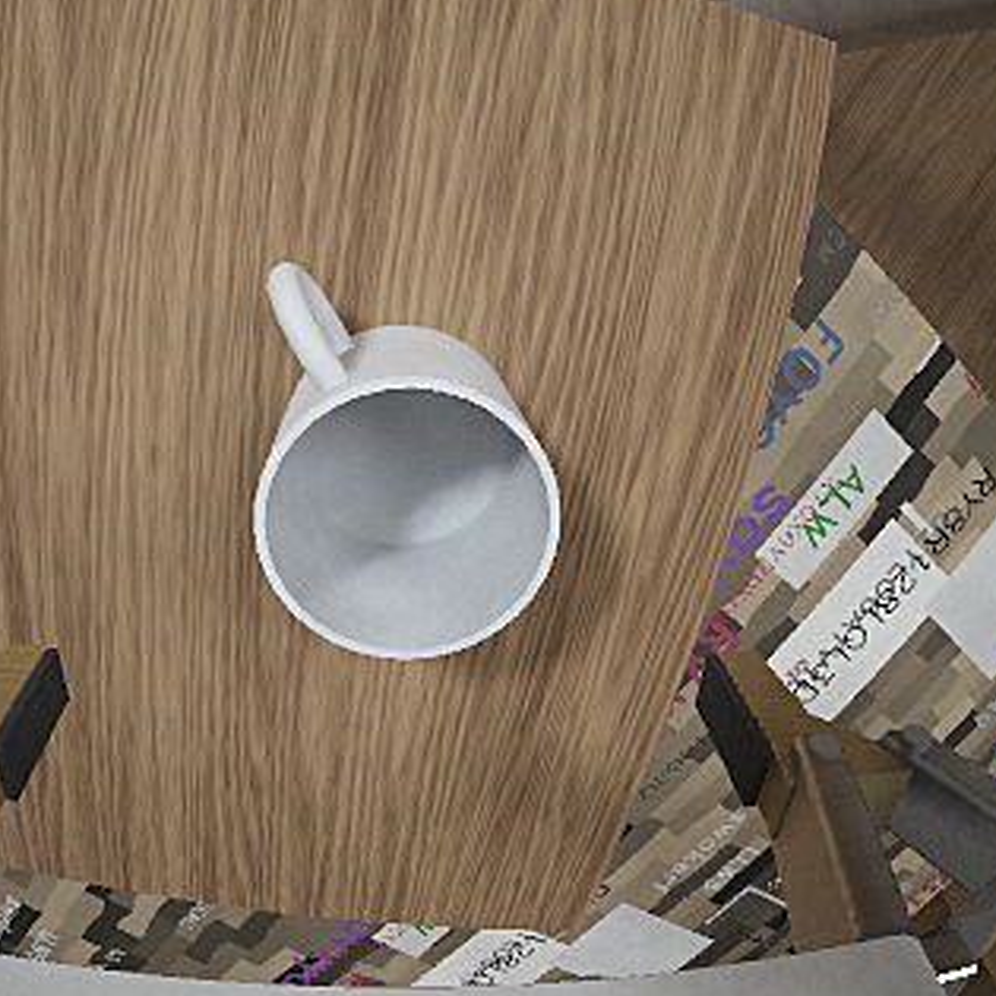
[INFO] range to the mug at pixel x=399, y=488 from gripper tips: 199 mm
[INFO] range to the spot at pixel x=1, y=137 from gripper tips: 261 mm
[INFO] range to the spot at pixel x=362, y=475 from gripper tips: 198 mm
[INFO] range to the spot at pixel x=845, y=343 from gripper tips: 274 mm
